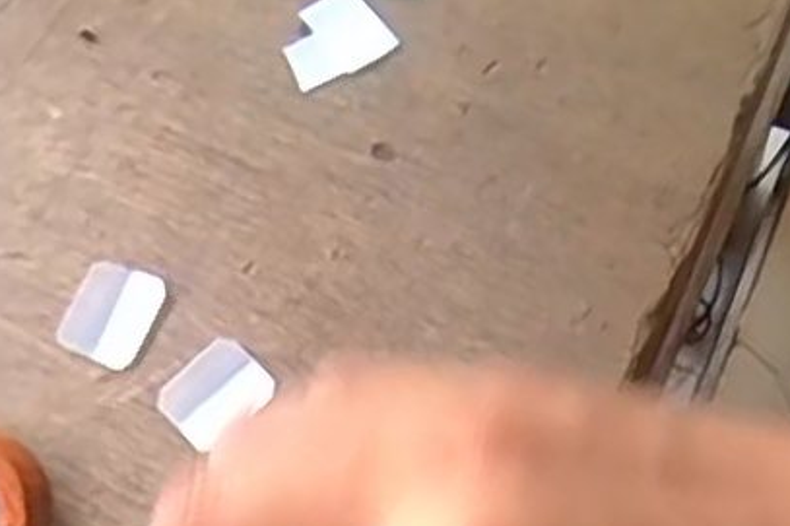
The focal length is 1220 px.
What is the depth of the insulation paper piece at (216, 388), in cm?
29.8
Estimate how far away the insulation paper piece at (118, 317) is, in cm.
30.6
